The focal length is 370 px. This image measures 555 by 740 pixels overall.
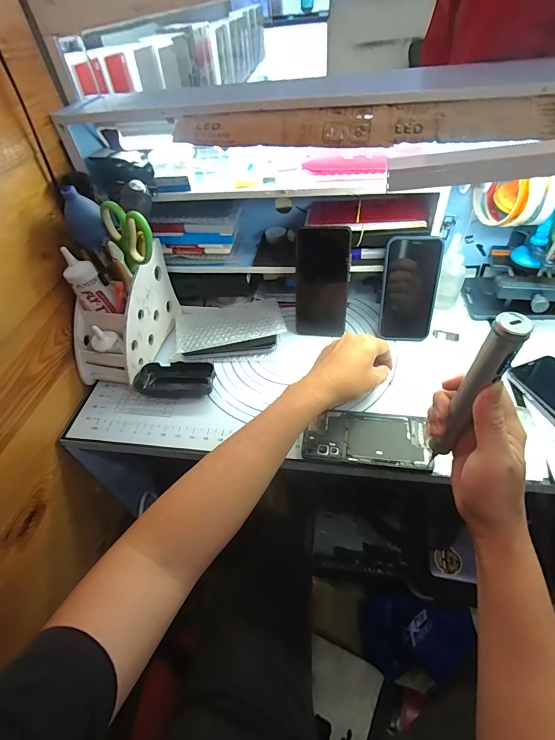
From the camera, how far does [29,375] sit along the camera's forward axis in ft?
1.45

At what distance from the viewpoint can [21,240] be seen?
0.42m

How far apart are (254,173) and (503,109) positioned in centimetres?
32.1

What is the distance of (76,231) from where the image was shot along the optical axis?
465 millimetres

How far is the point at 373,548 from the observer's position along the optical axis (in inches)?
31.56

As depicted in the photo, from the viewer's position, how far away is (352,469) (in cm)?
43.7

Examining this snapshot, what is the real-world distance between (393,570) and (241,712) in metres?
0.43

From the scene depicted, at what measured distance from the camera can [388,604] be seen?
870 millimetres

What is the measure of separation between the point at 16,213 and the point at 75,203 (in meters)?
0.06

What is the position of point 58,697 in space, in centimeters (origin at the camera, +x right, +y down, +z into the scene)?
(-13.3, 19.8, 22.2)

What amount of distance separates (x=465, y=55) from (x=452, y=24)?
4.5 centimetres

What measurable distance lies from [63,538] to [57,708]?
0.34m

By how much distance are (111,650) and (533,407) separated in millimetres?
505

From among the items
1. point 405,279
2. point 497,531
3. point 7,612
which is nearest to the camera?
point 497,531

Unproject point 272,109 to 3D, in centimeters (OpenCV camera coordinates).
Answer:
(-0.6, -29.6, 41.6)

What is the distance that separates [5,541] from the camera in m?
0.42

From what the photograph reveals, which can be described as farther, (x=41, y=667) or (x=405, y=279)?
(x=405, y=279)

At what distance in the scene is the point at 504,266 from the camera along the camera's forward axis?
0.56 meters

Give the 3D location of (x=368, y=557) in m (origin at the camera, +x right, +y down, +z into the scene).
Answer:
(0.198, 0.410, 0.801)

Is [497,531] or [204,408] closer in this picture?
[497,531]

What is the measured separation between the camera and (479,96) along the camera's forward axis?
1.251ft

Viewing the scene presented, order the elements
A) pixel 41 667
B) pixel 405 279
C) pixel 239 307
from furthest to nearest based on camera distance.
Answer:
pixel 405 279
pixel 239 307
pixel 41 667

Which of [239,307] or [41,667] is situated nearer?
[41,667]
